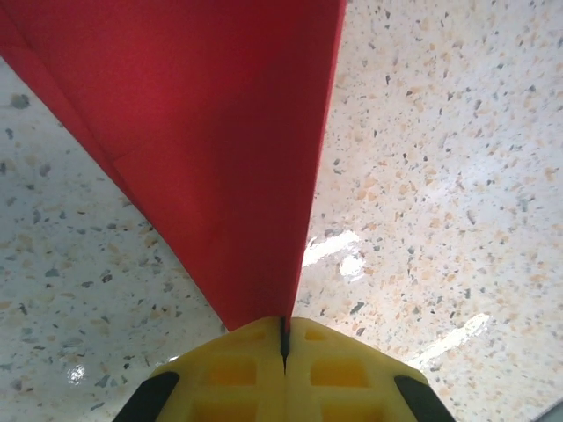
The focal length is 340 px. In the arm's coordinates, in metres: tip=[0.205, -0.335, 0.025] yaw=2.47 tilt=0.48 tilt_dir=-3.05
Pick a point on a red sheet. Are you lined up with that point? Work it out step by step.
Red sheet: pixel (196, 100)
Where the gripper would land: (271, 316)
Error right in the picture ≈ -0.020 m
Error up in the picture ≈ 0.063 m
Picture right, in the arm's axes = (cos(yaw), sin(yaw)) = (cos(2.47), sin(2.47)) = (-0.783, 0.622)
Picture up, in the arm's axes = (-sin(yaw), cos(yaw)) = (-0.622, -0.783)
Move = error right * picture right + error up * picture up = -0.020 * (-0.783, 0.622) + 0.063 * (-0.622, -0.783) = (-0.024, -0.062) m
Target = tip + move = (0.205, -0.335) + (-0.024, -0.062) = (0.181, -0.397) m
Length of the move = sqrt((-0.024)^2 + (-0.062)^2) = 0.066 m
Lined up (within 0.02 m)? 0.066 >= 0.02, so no
